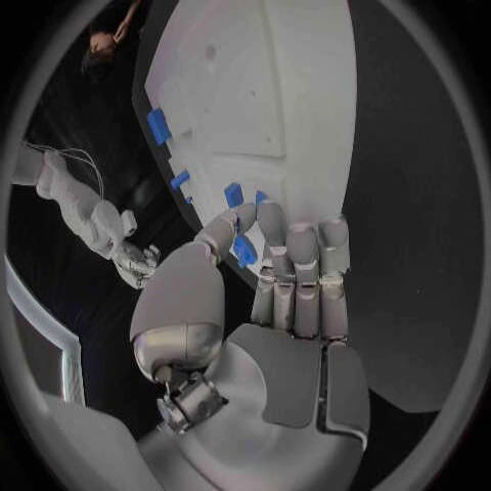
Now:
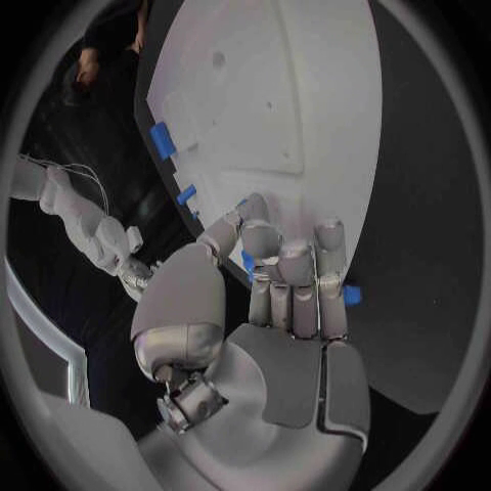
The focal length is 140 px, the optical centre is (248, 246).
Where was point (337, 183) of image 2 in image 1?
[315, 167]
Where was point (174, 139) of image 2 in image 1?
[169, 125]
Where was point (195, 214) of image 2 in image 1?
[189, 199]
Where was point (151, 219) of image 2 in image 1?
[146, 206]
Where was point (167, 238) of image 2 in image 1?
[161, 225]
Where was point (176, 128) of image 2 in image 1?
[172, 114]
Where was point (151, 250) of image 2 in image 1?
[145, 235]
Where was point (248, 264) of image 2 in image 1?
[238, 249]
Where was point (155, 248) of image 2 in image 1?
[149, 233]
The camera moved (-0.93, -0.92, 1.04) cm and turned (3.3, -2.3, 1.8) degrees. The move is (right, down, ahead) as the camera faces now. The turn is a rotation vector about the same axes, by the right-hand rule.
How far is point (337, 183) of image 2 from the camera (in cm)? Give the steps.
In image 1: (315, 167)
Lens distortion: too large to triangulate
Estimated depth ≈ 8.5 cm
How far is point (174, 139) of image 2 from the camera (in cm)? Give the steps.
In image 1: (169, 125)
Lens distortion: too large to triangulate
Estimated depth ≈ 21.5 cm
